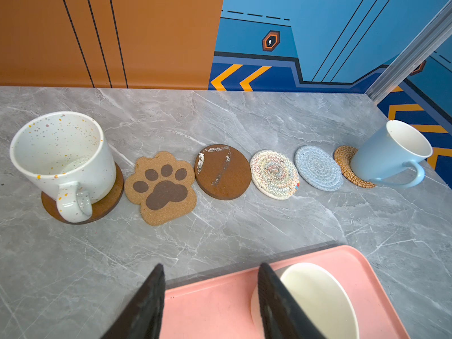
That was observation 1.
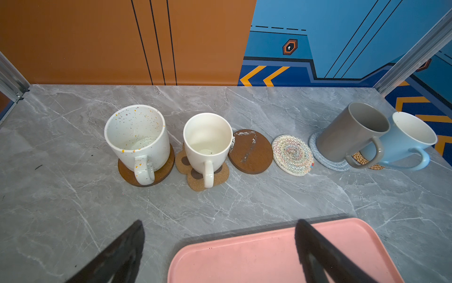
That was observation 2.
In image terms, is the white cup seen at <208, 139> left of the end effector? yes
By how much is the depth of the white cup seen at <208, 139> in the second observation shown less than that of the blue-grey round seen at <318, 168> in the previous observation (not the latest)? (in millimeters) 84
